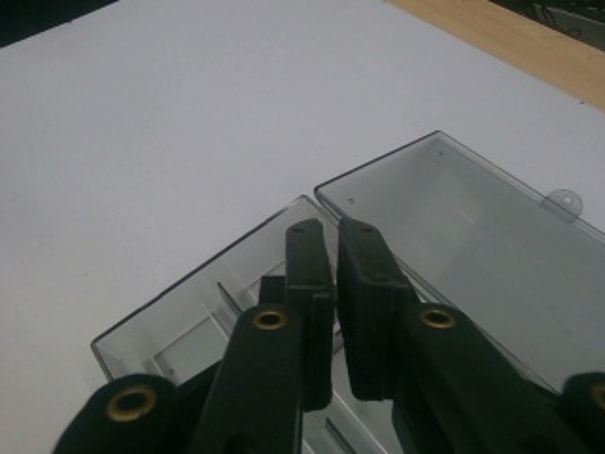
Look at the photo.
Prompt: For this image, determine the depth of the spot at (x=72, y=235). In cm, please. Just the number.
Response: 26.1

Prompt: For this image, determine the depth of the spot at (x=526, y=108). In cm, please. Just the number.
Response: 30.6

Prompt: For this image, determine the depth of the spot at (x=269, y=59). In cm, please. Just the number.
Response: 35.7

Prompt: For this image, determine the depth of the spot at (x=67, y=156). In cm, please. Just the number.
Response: 30.1

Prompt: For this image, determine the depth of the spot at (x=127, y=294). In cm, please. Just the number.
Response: 23.7

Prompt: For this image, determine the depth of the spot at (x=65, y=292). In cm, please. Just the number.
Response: 23.8

